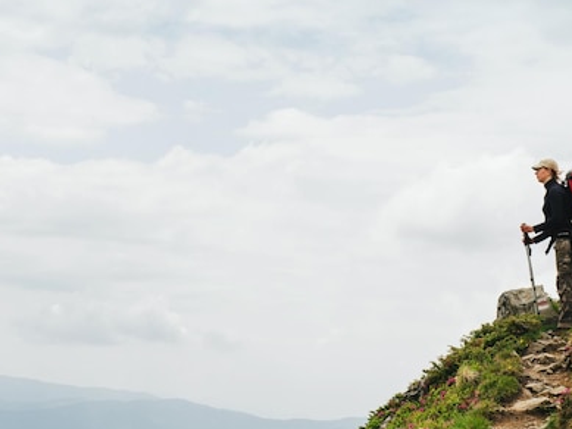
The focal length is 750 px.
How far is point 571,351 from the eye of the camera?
51.2ft

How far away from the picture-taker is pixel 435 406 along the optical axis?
17131 millimetres

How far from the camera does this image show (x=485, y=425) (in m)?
13.9

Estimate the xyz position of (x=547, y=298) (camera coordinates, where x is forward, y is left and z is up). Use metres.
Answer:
(20.64, -7.38, -2.38)

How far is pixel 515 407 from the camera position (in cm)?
1472

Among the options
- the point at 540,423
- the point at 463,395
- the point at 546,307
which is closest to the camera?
the point at 540,423

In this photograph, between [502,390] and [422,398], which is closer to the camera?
[502,390]

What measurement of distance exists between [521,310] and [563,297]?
3.35 m

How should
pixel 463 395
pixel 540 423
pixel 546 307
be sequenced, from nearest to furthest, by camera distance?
1. pixel 540 423
2. pixel 463 395
3. pixel 546 307

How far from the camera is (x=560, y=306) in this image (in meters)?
18.4

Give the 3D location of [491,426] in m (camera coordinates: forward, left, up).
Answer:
(14.23, -4.00, -4.13)

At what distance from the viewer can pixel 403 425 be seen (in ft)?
58.9

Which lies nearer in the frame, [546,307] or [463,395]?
[463,395]

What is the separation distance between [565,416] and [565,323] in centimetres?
548

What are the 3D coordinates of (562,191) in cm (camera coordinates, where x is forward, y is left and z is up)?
(1679, -631, 52)

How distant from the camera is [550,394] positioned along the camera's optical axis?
14915 mm

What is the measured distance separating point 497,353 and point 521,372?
166cm

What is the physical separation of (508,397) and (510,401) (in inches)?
5.3

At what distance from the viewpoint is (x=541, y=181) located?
55.9 feet

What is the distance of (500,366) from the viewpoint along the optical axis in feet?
55.5

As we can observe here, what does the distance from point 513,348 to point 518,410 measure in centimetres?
353

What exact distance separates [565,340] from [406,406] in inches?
181
